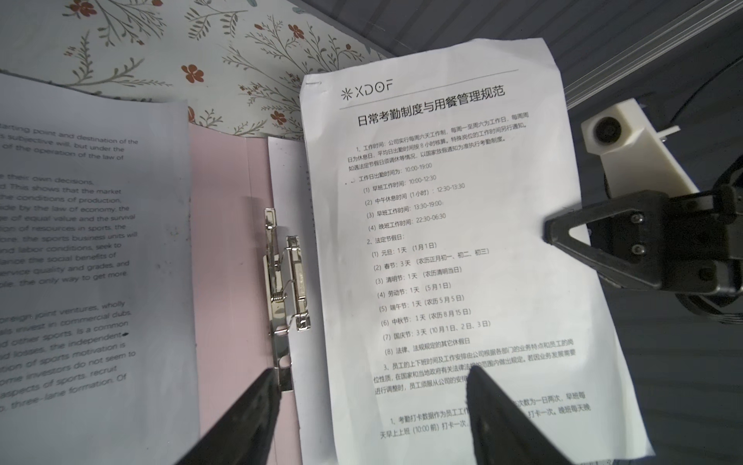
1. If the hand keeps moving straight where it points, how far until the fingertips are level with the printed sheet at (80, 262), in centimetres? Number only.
7
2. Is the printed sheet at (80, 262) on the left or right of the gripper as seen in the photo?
left
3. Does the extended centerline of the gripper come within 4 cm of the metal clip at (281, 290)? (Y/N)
N
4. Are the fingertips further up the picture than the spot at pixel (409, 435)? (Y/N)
Y
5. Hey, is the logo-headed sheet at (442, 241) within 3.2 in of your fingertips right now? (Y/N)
N
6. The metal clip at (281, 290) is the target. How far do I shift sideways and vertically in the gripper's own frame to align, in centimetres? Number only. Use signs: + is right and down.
[-7, 4]
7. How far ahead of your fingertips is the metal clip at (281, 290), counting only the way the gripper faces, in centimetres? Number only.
10
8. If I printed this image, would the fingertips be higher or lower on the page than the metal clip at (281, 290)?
lower
